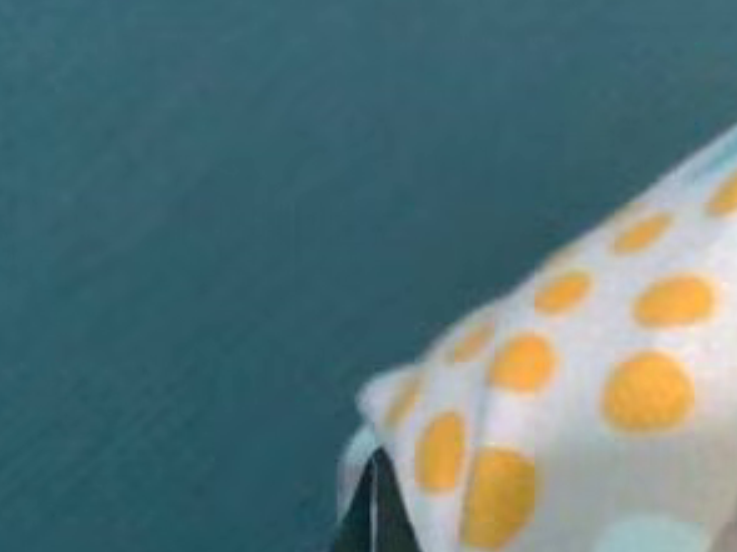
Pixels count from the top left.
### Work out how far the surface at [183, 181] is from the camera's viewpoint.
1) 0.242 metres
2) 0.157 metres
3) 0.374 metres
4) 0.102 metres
1

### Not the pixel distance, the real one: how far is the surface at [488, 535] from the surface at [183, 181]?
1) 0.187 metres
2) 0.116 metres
1

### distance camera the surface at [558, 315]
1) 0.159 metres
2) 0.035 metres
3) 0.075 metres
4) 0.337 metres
3

